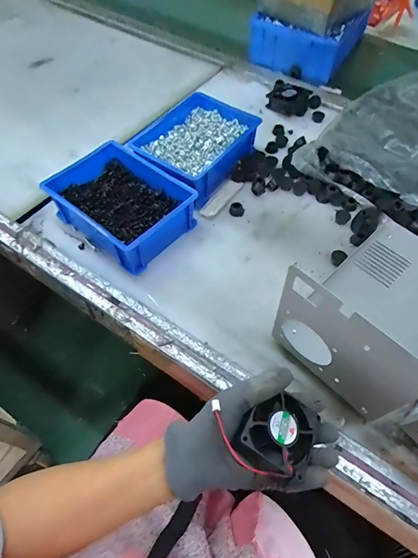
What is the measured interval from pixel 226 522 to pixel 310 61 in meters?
0.916

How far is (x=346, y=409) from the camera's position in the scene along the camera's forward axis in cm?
40.4

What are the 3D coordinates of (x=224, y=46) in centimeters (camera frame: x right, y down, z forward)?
(5.2, -75.0, 122.2)

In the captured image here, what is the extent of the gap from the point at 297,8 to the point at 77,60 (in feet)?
1.680

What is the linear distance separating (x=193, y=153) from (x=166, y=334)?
1.094 ft

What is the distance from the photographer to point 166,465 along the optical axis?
292 mm

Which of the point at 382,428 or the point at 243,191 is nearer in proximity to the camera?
the point at 382,428

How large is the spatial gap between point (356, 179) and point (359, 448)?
0.426m

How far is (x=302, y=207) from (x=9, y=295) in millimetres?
1027

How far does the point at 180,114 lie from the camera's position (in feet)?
2.188

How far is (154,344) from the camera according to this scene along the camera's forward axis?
0.455 m

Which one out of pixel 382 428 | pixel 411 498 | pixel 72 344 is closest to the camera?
pixel 411 498

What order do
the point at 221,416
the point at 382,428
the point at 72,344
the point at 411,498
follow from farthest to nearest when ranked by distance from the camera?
the point at 72,344
the point at 382,428
the point at 411,498
the point at 221,416

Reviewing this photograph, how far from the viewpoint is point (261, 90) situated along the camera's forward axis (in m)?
0.795

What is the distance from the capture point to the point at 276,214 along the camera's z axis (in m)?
0.595

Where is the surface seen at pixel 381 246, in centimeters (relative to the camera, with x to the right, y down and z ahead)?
(25.4, -4.5, 51.5)

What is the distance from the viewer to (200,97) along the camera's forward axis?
0.678m

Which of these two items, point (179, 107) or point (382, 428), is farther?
point (179, 107)

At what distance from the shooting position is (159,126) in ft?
2.117

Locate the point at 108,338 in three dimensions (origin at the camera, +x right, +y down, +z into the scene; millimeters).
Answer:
(-380, 229, 1308)

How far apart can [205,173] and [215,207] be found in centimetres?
5.8

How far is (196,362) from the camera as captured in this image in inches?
17.36

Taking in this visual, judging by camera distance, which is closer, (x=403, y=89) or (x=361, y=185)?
(x=361, y=185)
